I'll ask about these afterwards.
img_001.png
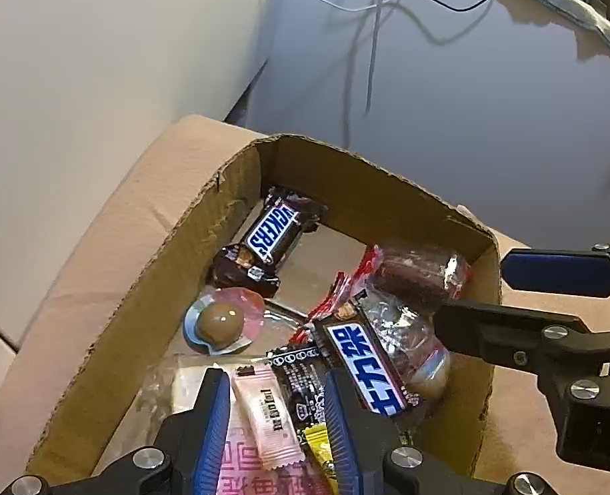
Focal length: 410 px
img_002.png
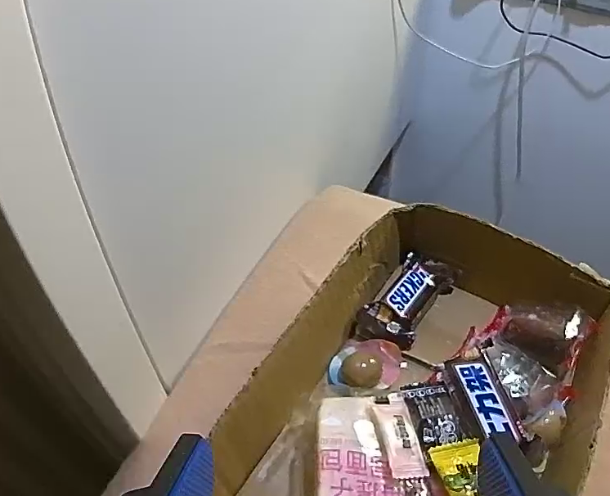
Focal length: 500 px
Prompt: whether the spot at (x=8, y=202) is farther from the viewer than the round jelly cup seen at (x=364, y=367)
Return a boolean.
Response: False

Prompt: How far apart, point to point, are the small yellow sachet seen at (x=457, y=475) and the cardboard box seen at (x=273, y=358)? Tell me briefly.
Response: Roughly 112 mm in a straight line.

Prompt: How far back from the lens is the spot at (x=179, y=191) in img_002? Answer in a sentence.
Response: The camera is 272 mm from the spot at (x=179, y=191) in img_002.

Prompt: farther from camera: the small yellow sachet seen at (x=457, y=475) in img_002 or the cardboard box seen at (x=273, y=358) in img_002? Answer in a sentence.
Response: It's the cardboard box.

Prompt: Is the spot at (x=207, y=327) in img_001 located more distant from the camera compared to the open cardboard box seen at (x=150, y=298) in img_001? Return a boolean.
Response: True

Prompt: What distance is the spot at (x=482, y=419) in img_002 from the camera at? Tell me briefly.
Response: 243 mm.

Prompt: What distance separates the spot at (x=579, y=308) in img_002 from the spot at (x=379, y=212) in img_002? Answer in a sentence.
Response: That's roughly 193 mm.

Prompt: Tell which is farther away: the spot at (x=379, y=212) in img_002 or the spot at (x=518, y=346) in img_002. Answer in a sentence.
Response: The spot at (x=379, y=212) in img_002 is farther.

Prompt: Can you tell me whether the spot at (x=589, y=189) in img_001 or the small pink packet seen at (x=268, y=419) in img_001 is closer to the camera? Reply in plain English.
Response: Going with the small pink packet seen at (x=268, y=419) in img_001.

